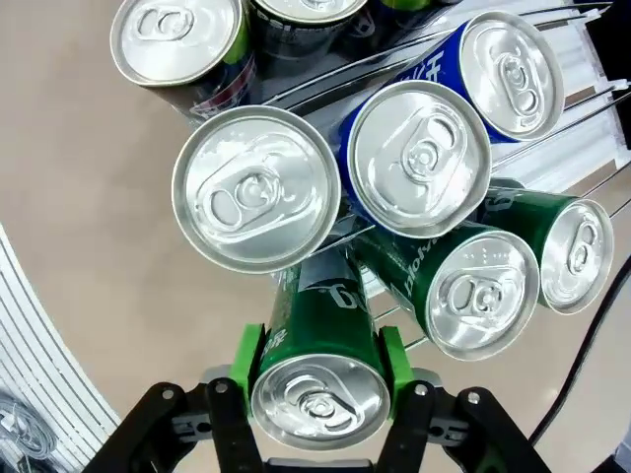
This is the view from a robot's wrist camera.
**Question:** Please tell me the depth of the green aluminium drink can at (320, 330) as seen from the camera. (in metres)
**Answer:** 0.115 m or so.

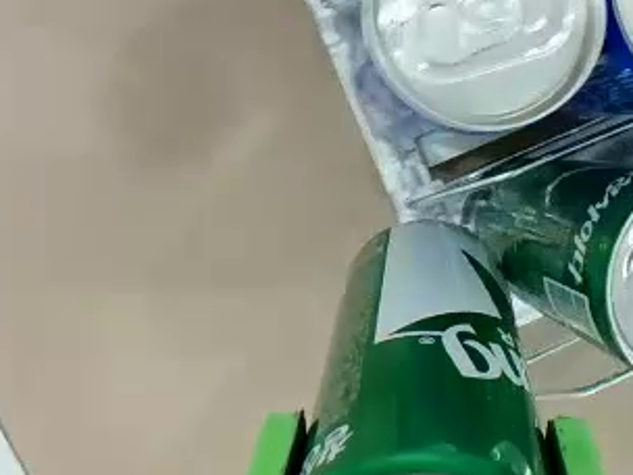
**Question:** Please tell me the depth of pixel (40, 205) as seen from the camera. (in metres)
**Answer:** 0.303 m or so.

